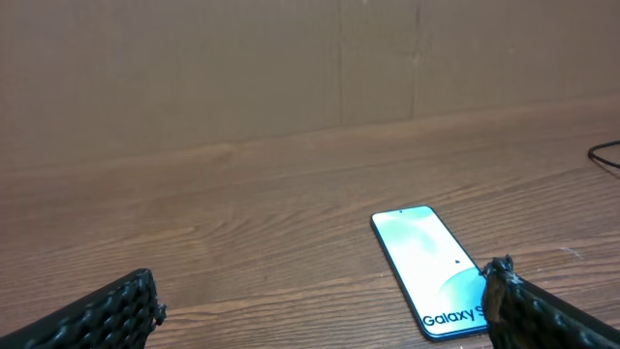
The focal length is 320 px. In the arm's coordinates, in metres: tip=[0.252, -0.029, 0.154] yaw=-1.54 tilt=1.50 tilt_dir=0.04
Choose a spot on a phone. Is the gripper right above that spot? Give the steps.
Phone: at (442, 281)
Spot straight below the gripper: below the picture
Offset right in the picture ≈ 0.109 m
Offset up in the picture ≈ 0.129 m
Picture right, in the arm's axes = (cos(yaw), sin(yaw)) = (cos(-1.54), sin(-1.54)) = (0.031, -1.000)
Picture up, in the arm's axes = (-sin(yaw), cos(yaw)) = (1.000, 0.031)
Move = offset right × picture right + offset up × picture up = 0.109 × (0.031, -1.000) + 0.129 × (1.000, 0.031) = (0.132, -0.105) m
Goal = tip + move = (0.252, -0.029) + (0.132, -0.105) = (0.384, -0.134) m
Distance to move = √(0.132² + (-0.105)²) = 0.169 m
Lined up (within 0.02 m)? 0.169 ≥ 0.02, so no
